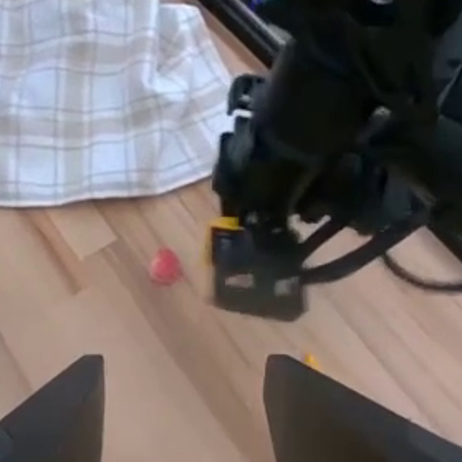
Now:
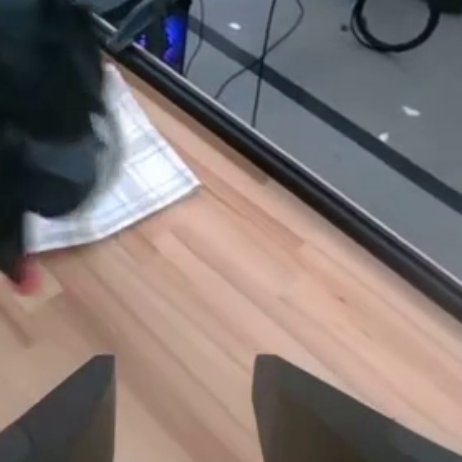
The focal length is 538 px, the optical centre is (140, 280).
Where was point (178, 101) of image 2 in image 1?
[258, 53]
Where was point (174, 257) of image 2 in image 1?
hidden
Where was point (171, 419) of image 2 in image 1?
[210, 389]
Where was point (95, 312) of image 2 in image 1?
[146, 270]
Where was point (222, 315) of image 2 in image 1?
hidden
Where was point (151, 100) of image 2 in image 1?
[230, 49]
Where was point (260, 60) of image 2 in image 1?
hidden
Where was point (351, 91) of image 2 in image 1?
hidden
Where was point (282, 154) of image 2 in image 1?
hidden
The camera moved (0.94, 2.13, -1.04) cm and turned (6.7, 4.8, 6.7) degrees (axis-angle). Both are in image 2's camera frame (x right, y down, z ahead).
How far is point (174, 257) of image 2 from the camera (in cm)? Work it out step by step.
Same point in image 1: hidden, so can't triangulate
Estimated depth: about 53.3 cm
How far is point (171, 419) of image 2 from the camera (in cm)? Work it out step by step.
Same point in image 1: (210, 389)
Lens distortion: small
Corrected for the turn = (210, 389) rotated by (-6.7, -4.8, -6.7) degrees = (182, 448)
Disparity in y = 448 - 419 = 29 px
Pixels from centre = 448 - 280 = 168 px
Depth = (focal length * move down - pixels from centre * move ahead) / disparity = (538 * 2.13 - 168 * (-1.04)) / 29 = (1145.94 - (-174.72)) / 29 = 1320.66 / 29 = 45.5 cm
